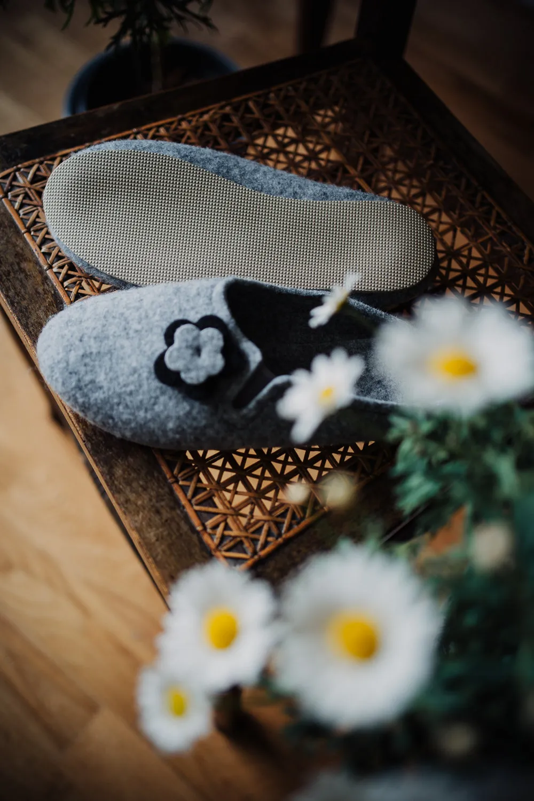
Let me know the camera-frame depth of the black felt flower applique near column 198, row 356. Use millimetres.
513 mm.
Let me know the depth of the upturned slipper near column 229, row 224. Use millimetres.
598 mm.
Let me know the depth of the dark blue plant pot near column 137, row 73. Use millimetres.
784 mm.
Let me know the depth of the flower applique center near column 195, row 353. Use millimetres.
514 mm.
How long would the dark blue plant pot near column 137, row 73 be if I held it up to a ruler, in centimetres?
15.0 cm.
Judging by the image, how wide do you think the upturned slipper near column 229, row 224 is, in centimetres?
8.0 cm.
